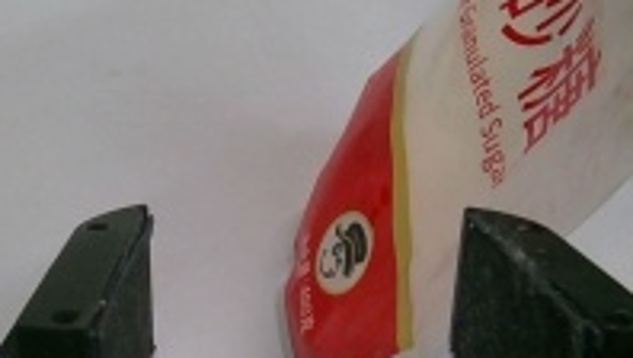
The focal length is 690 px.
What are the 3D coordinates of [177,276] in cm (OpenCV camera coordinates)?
(-4.1, 2.9, 20.0)

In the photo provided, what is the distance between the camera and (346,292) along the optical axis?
17.3cm

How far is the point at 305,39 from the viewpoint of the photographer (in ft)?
0.95

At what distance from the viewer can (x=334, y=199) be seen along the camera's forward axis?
192 millimetres

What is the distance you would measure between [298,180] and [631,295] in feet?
0.54

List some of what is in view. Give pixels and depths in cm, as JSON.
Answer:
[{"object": "red-and-white sugar pouch", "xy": [522, 78], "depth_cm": 15.6}]

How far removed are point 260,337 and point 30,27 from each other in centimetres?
13.5

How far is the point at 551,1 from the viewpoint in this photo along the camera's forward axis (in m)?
0.16

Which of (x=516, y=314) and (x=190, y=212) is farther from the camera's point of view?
(x=190, y=212)

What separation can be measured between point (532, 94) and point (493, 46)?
0.02 m

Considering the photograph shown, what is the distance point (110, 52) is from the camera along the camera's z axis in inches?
9.61

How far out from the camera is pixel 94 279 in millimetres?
83

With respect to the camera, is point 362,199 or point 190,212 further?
point 190,212

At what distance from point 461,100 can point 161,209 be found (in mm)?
97

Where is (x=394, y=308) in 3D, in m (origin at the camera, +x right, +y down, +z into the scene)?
(0.017, 0.029, 0.155)

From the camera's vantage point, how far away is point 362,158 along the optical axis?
0.19 metres

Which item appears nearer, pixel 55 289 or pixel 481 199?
pixel 55 289

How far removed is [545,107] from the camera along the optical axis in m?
0.14
